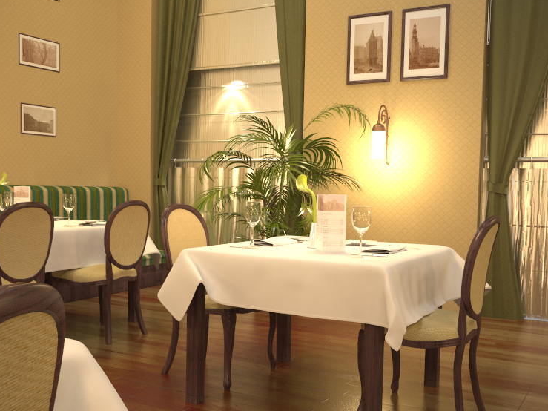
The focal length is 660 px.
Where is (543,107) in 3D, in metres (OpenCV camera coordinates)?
(2.23, -0.80, 5.50)

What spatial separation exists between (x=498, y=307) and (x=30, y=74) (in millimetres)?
4814

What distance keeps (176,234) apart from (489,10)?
138 inches

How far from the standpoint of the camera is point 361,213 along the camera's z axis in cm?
287

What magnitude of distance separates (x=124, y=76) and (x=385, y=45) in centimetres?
306

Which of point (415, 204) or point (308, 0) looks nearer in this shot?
point (415, 204)

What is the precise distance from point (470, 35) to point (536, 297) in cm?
225

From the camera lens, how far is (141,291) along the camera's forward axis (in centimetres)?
649

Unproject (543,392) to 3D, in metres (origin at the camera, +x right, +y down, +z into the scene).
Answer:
(1.43, 0.99, 3.47)

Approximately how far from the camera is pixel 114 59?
738 cm

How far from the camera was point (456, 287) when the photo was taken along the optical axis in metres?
3.44

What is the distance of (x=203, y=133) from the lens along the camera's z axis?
7.17 m

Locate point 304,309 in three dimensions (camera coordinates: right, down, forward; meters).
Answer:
(0.13, 0.45, 2.81)

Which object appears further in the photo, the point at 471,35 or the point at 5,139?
the point at 5,139

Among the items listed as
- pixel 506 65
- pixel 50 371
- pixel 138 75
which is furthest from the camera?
pixel 138 75

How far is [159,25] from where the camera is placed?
7.08 metres

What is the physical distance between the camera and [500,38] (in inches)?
215

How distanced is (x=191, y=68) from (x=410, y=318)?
16.3ft

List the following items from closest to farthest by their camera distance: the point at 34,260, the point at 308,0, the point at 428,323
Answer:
1. the point at 428,323
2. the point at 34,260
3. the point at 308,0

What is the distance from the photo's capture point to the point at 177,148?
289 inches

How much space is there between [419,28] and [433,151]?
3.51 feet

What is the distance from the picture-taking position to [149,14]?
720 centimetres

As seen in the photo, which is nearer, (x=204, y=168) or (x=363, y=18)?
(x=204, y=168)
